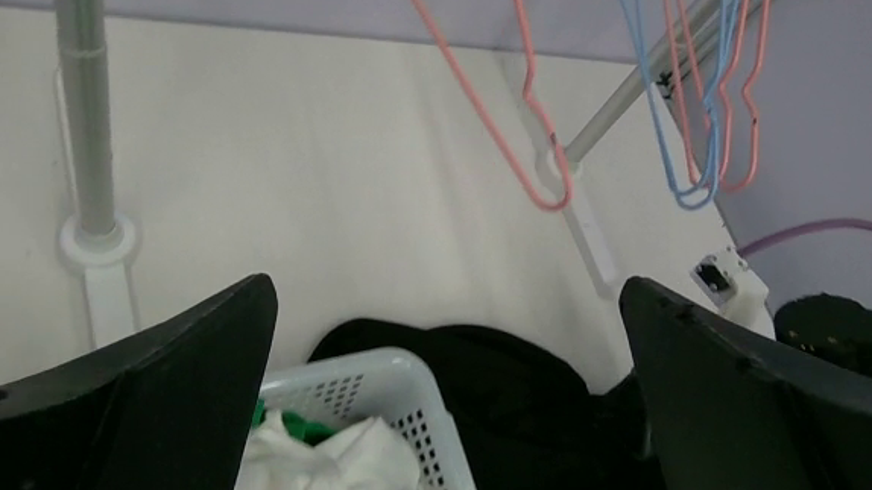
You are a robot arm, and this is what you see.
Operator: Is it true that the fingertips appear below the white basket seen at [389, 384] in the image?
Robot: No.
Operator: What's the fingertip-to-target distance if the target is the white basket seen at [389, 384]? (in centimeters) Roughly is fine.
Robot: 35cm.
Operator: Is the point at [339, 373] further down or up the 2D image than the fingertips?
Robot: Down.
